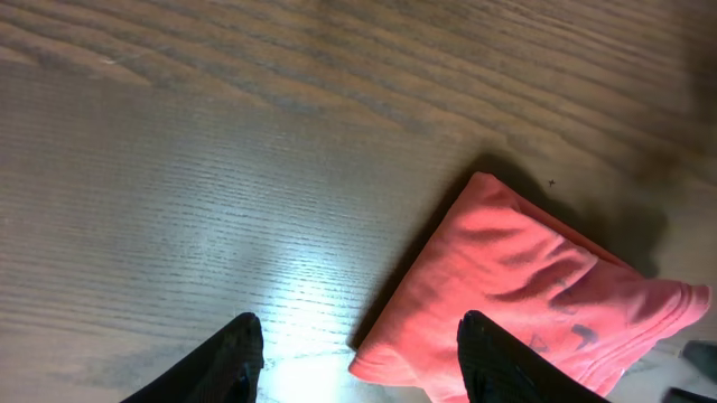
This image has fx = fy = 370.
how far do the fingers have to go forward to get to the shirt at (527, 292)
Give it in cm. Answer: 11.8 cm more.
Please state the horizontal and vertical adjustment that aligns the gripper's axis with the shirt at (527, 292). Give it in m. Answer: Move 0.110 m to the right and 0.086 m down.
